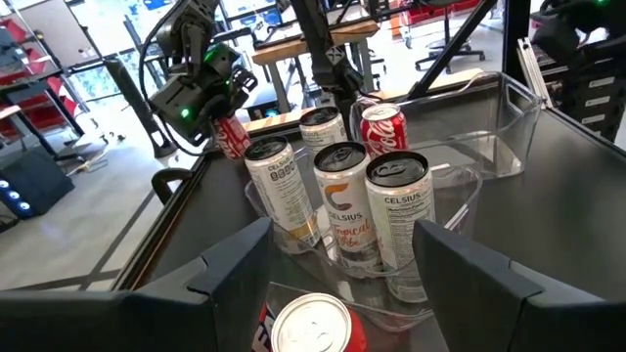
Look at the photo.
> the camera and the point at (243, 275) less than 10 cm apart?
yes
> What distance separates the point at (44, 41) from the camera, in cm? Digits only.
345.1
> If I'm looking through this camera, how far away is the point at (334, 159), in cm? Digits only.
31.6
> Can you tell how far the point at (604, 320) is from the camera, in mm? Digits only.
43
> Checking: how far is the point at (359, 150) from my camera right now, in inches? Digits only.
12.5
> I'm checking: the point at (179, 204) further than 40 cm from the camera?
yes
